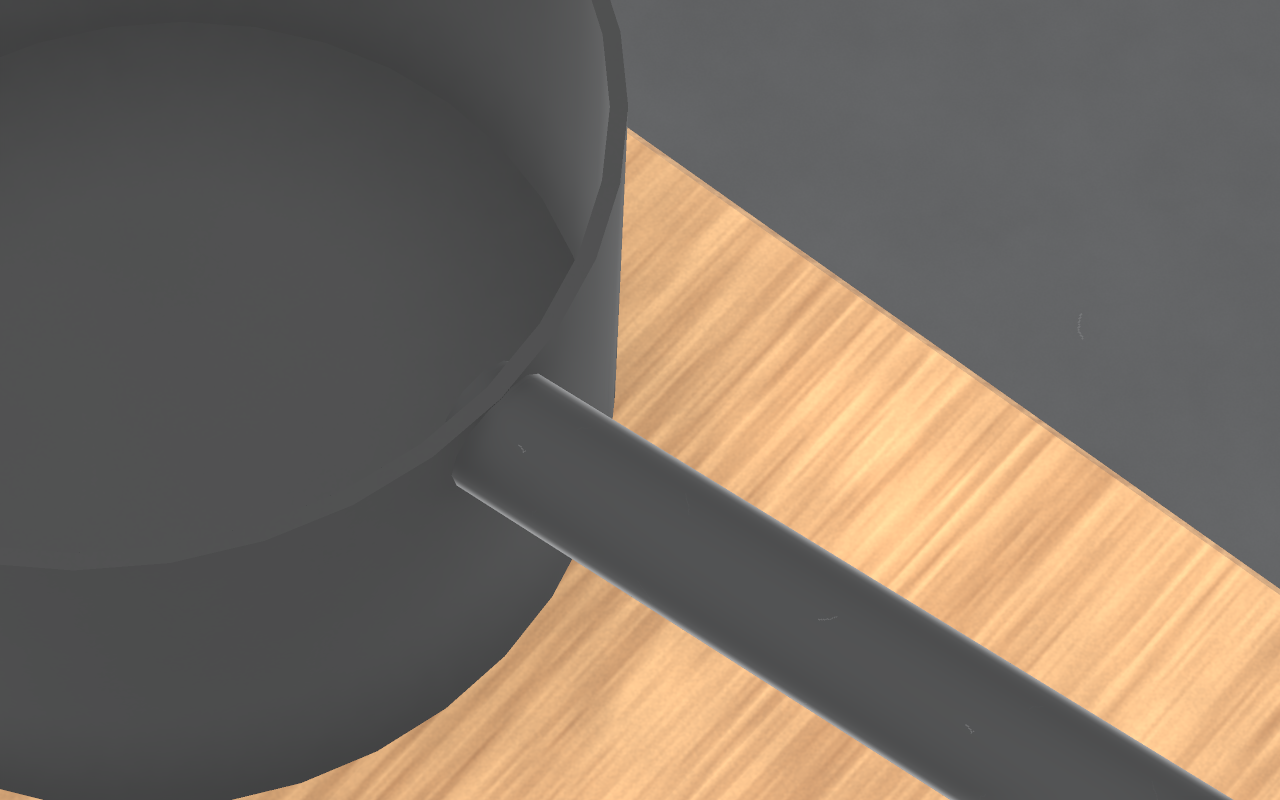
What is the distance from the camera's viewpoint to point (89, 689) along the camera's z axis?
2.300ft

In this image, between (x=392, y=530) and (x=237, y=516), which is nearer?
(x=392, y=530)

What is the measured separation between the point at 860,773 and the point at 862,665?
0.112 meters

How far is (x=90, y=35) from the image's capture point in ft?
2.690

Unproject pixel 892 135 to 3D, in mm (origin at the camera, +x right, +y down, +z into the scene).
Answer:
(97, -102, 1657)

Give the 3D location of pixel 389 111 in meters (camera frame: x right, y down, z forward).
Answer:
(-0.047, -0.054, 0.811)

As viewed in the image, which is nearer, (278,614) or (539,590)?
(278,614)

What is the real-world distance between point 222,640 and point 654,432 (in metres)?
0.120

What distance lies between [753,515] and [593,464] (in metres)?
0.027

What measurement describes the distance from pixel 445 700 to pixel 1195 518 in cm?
85.7

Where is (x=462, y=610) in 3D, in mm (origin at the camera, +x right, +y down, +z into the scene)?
(-30, 36, 728)

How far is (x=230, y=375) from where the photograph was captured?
2.569ft

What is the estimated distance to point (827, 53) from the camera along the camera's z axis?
1.676 meters

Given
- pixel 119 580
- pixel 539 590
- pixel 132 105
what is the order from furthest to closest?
pixel 132 105, pixel 539 590, pixel 119 580

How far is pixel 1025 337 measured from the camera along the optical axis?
5.292 ft

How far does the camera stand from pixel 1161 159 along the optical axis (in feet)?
5.420

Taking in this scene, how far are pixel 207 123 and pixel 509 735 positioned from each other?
5.42 inches

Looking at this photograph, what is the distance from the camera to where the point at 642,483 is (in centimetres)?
66.3

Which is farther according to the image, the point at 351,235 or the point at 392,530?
the point at 351,235

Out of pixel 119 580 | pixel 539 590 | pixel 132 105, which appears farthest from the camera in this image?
pixel 132 105

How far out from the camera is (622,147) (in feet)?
2.294

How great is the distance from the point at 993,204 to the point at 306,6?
855mm

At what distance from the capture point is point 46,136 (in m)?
0.809
